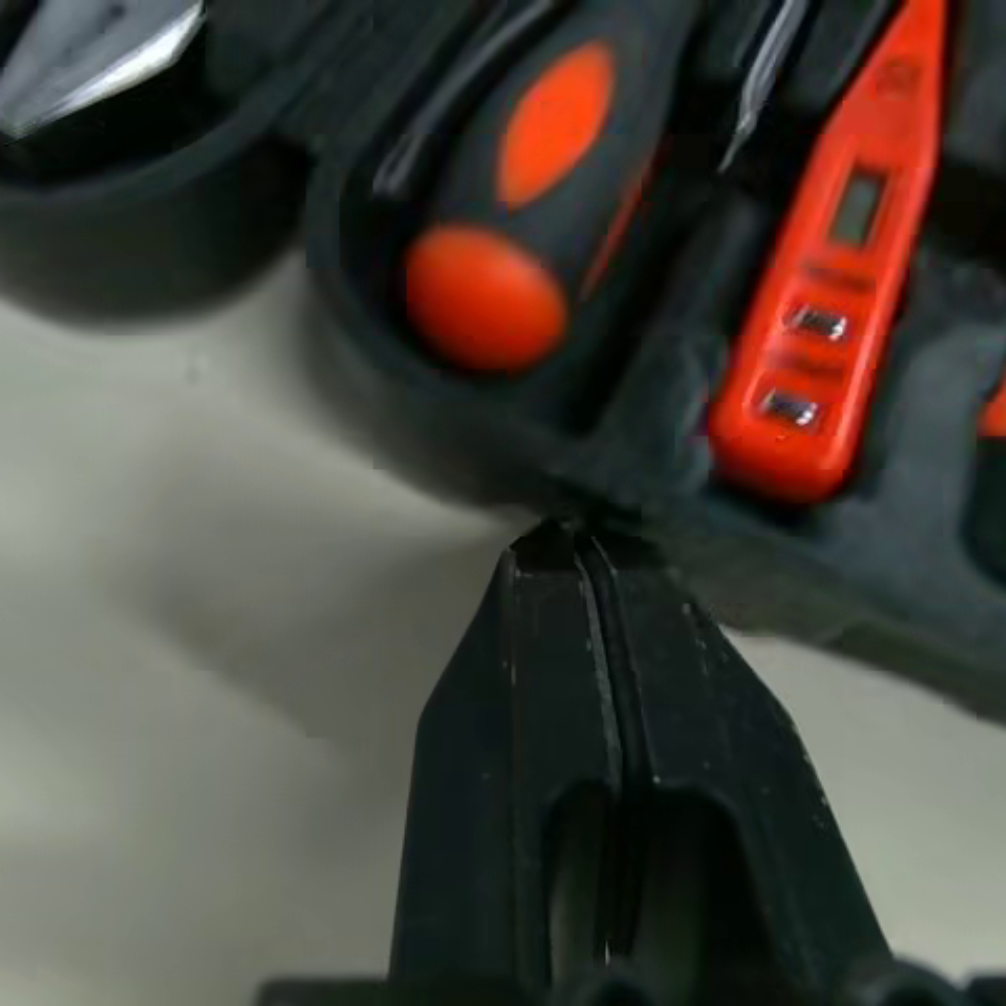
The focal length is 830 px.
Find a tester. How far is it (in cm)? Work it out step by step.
Pixel: (841, 292)
Edge pixels: (781, 226), (908, 264)
Apparent size = sqrt((908 - 781)^2 + (264 - 226)^2) = 133 px
Real size: about 1.7 cm
Distance = focal length * real size / apparent size = 830 * 1.7 / 133 = 10.6 cm
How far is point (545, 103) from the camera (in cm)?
10.3
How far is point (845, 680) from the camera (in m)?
0.104
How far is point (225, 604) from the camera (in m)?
0.097
